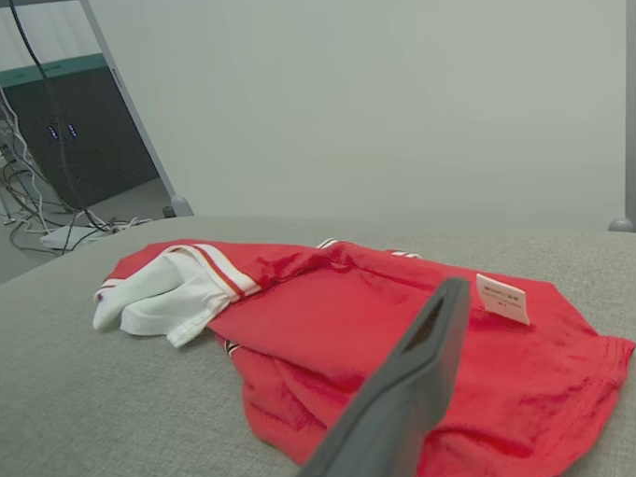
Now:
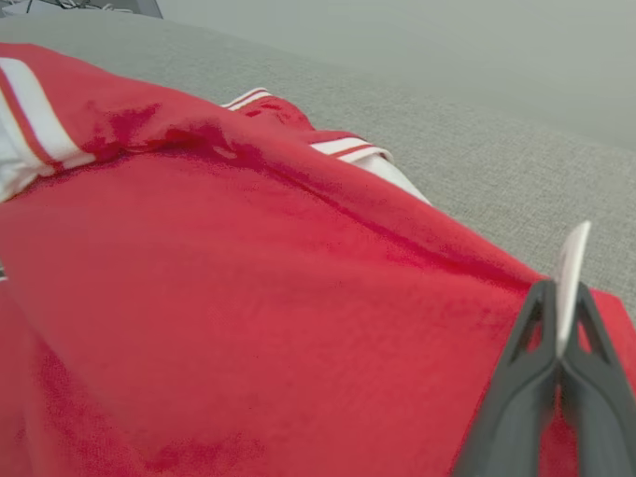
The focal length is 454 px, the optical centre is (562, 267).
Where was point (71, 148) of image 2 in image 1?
[251, 283]
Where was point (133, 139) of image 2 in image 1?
[283, 273]
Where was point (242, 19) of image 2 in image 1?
[265, 206]
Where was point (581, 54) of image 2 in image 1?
[532, 176]
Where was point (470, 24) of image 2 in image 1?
[446, 173]
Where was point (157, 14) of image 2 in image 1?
[191, 214]
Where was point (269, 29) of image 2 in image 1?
[288, 209]
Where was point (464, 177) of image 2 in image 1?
[467, 262]
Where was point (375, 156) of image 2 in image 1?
[413, 258]
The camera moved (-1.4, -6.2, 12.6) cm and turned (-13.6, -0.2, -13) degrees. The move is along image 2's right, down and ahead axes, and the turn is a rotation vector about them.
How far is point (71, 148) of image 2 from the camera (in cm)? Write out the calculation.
Match in image 1: (251, 283)
Lens distortion: too large to triangulate
Depth ~ 15.7 cm
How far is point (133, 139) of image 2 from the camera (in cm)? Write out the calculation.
Match in image 1: (283, 273)
Lens distortion: too large to triangulate
Depth ~ 16.6 cm
